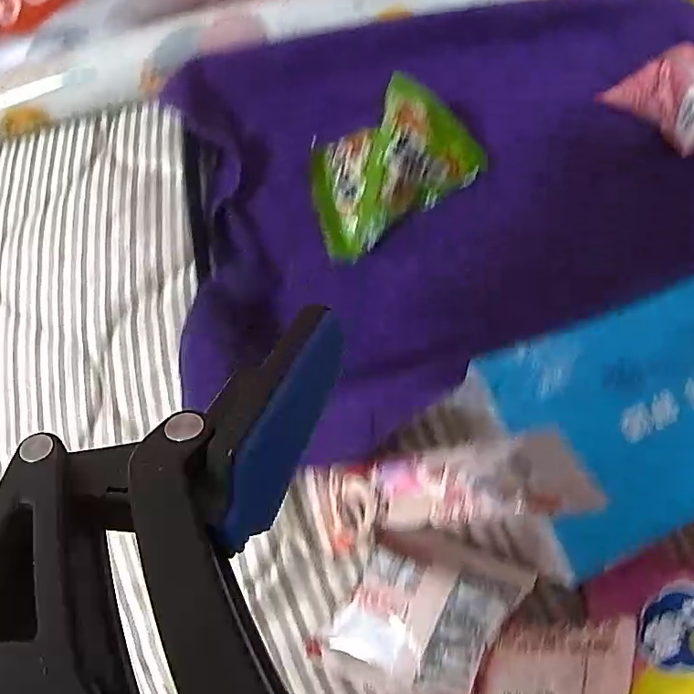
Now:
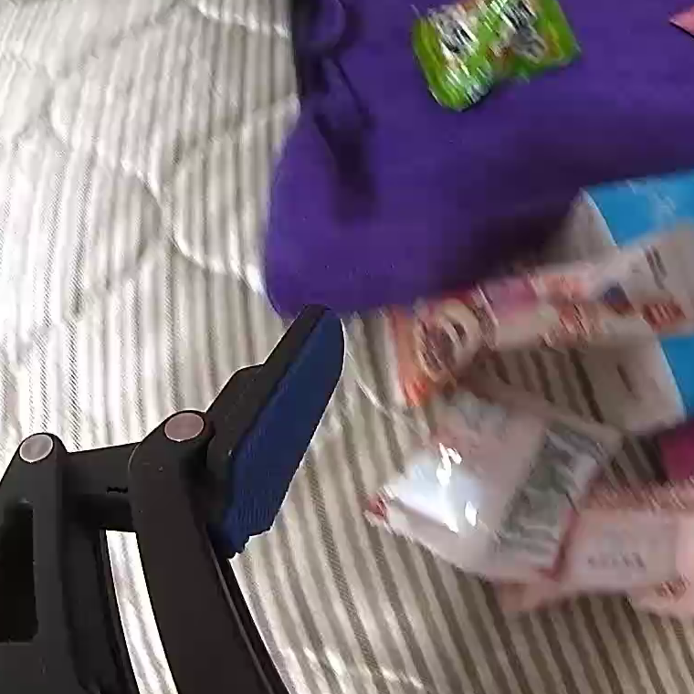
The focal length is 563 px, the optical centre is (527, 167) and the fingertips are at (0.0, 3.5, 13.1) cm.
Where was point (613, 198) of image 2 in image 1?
[500, 369]
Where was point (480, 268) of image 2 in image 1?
[386, 433]
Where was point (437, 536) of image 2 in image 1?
[367, 673]
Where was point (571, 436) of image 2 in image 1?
[484, 584]
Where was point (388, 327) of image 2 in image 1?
[312, 482]
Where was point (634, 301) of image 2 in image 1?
[513, 489]
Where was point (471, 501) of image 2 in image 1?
[395, 641]
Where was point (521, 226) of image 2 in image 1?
[424, 385]
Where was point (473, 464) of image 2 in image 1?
[393, 612]
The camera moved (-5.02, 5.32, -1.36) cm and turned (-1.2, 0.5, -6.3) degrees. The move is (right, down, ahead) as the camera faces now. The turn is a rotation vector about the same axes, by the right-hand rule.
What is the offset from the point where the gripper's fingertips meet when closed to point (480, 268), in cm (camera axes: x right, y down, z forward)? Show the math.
Match in image 1: (386, 433)
Lens distortion: too large to triangulate
Depth ≈ 21.7 cm
Right of the camera = (x − centre x) × depth / focal length = (480 − 527) × 21.7 / 563 = -1.8 cm
Down from the camera = (y − centre y) × depth / focal length = (268 − 167) × 21.7 / 563 = 3.9 cm
Offset = (right, down, depth) − fingertips = (-1.8, 3.9, 21.7) − (0.0, 3.5, 13.1) = (-1.8, 0.4, 8.6) cm
Is that point where the fingertips would close? no
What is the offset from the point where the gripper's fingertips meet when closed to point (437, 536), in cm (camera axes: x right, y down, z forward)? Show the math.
Match in image 1: (367, 673)
Lens distortion: too large to triangulate
Depth ≈ 15.2 cm
Right of the camera ≈ -2.9 cm
Down from the camera ≈ 11.9 cm
Offset = (right, down, depth) − fingertips = (-2.9, 11.9, 15.2) − (0.0, 3.5, 13.1) = (-2.9, 8.4, 2.1) cm
Is that point where the fingertips would close? no
